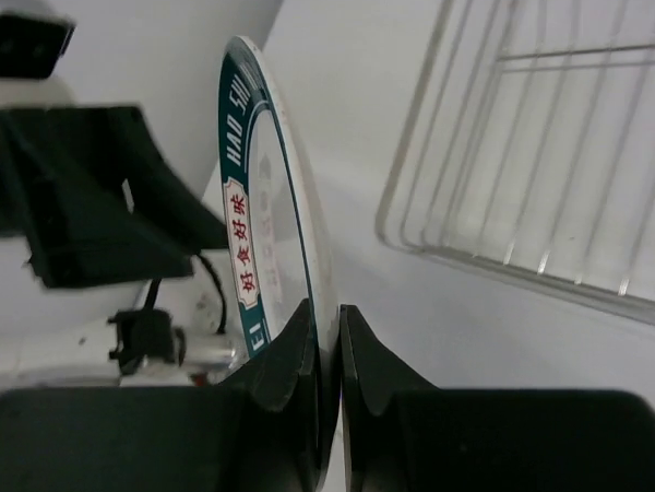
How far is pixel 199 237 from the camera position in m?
0.276

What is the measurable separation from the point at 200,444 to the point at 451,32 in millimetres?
555

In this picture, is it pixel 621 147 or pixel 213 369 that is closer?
pixel 621 147

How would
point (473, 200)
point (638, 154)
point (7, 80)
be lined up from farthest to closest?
point (473, 200) > point (638, 154) > point (7, 80)

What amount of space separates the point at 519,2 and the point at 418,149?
17.8cm

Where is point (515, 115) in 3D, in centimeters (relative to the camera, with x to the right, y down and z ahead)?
(18.5, -12.8, 41.8)

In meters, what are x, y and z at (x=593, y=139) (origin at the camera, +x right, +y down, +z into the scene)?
(0.229, -0.092, 0.364)

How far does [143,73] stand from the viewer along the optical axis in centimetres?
77.6

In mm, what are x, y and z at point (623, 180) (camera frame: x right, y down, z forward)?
(240, -53, 341)

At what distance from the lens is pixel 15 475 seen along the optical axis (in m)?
0.030

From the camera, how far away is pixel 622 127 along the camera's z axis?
35.0 cm

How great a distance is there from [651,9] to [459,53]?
17.8cm

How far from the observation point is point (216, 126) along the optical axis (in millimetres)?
886

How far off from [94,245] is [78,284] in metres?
0.027

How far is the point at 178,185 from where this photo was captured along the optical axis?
28.2 cm

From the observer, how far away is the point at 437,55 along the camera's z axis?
503 mm

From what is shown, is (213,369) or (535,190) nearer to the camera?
(535,190)

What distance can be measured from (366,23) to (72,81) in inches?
19.47

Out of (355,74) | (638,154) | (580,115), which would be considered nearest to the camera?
(638,154)

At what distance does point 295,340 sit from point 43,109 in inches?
8.58

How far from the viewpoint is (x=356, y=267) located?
20.30 inches

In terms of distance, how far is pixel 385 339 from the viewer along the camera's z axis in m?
0.465

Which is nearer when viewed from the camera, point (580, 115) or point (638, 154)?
point (638, 154)
